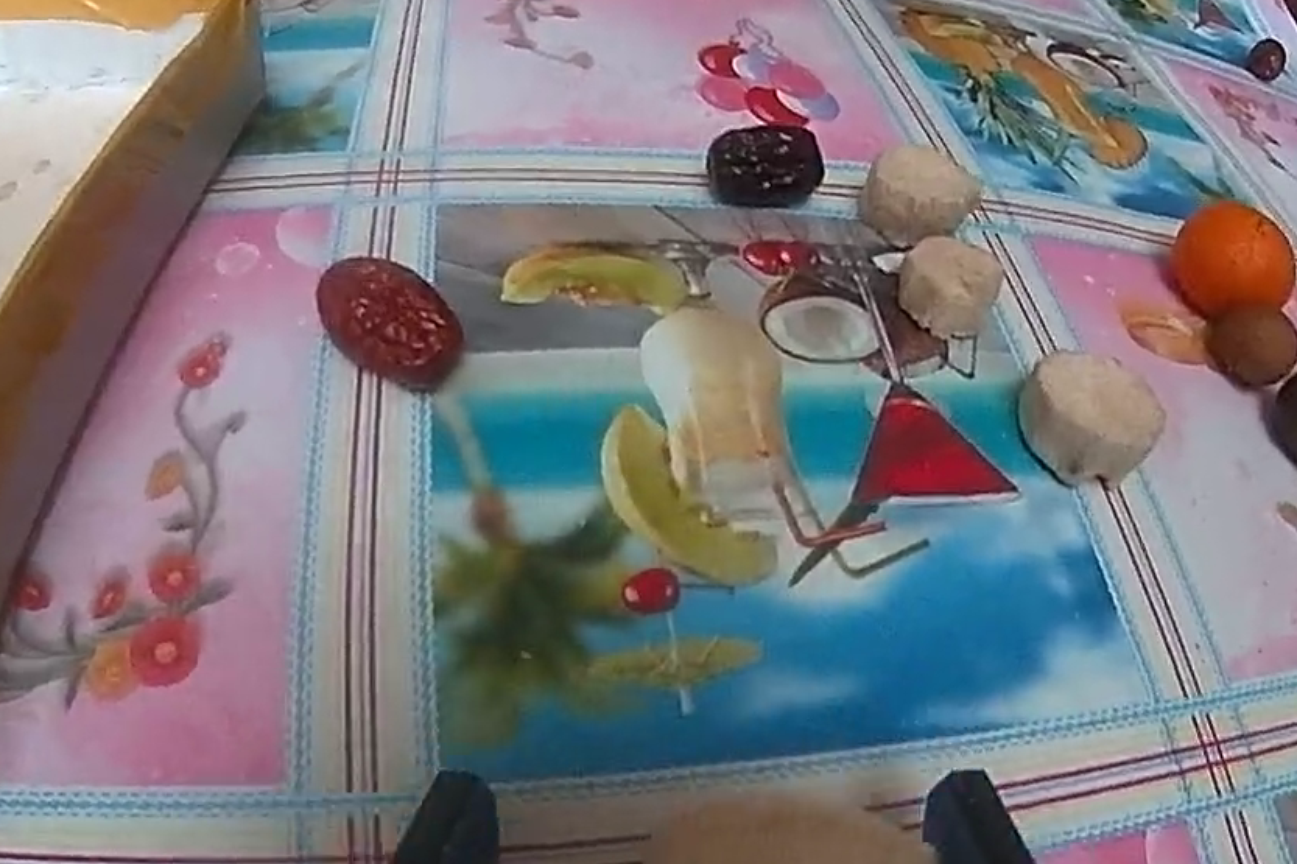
[request] Which way, left or right, should the view swing so the shot moves off the red date at x=391, y=315 and onto the dark date at x=765, y=162?
[reply] Right
[request] If the image were rotated 180 degrees, which side of the red date at x=391, y=315 would the dark date at x=765, y=162 be on, right or left?
[reply] Left
